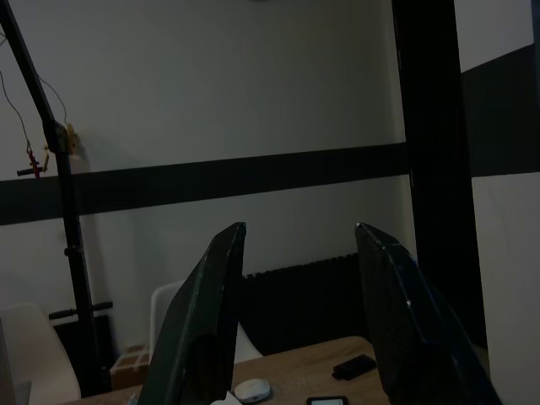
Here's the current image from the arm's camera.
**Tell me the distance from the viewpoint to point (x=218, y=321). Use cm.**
6.8cm.

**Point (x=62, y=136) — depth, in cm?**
151.7cm.

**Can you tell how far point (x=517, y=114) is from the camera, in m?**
0.605m.

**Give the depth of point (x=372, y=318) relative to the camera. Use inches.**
3.8in.

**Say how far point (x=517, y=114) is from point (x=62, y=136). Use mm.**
1660mm.

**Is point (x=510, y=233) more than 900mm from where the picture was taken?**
No.

